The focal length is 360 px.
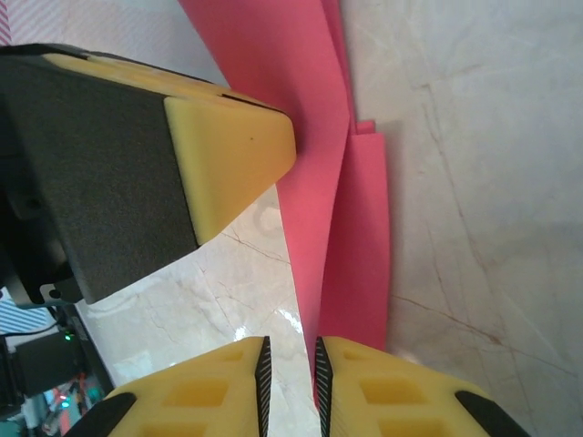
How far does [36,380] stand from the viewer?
39.3 cm

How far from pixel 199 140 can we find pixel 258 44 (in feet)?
0.168

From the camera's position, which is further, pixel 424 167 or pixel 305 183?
pixel 305 183

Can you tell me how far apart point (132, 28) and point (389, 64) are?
6.38 inches

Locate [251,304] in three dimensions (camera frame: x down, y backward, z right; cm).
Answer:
(3.5, -14.8, -1.5)

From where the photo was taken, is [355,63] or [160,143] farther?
[355,63]

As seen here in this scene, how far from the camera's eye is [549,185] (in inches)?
2.60

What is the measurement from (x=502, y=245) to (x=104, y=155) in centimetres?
8.1

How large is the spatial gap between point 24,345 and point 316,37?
18.70 inches

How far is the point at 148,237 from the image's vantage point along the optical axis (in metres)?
0.077

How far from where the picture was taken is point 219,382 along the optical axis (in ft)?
0.225

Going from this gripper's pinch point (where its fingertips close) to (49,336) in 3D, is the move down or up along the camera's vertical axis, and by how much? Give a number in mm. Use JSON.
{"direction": "down", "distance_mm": 104}

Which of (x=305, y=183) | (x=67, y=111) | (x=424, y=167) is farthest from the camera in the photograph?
(x=305, y=183)

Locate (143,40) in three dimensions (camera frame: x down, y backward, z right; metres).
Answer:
(-0.092, -0.182, -0.074)

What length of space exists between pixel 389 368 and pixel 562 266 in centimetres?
3.8

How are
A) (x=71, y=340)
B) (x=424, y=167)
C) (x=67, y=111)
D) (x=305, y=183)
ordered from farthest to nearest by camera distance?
1. (x=71, y=340)
2. (x=305, y=183)
3. (x=424, y=167)
4. (x=67, y=111)

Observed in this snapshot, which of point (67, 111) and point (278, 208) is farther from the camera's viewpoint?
point (278, 208)

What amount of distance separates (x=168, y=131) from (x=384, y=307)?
0.228 feet

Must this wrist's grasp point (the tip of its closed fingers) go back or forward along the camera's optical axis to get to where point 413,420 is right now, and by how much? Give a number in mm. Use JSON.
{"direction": "back", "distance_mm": 36}

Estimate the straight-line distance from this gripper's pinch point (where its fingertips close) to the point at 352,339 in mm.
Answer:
22

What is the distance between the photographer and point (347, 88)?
0.307 ft

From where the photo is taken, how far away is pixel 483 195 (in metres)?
0.075

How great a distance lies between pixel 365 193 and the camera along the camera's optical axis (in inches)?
3.70

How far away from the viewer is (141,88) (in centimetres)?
6.8

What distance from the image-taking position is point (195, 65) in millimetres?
149

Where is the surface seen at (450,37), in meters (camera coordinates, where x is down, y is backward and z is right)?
(-0.038, -0.074, 0.034)

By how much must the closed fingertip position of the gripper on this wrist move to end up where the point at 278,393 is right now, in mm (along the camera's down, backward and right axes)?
(36, -52, -5)
